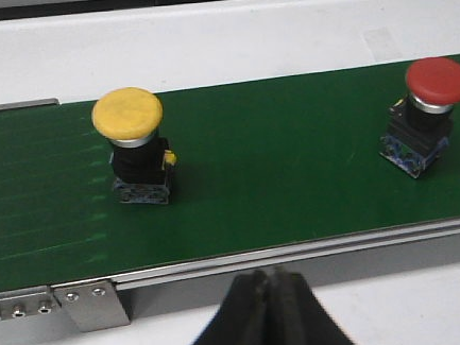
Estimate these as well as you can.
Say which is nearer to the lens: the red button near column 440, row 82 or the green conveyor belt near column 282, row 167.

The red button.

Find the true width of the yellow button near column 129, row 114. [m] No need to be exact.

0.04 m.

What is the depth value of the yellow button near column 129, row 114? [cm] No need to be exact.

29 cm.

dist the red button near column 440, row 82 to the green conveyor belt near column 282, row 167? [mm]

116 mm.

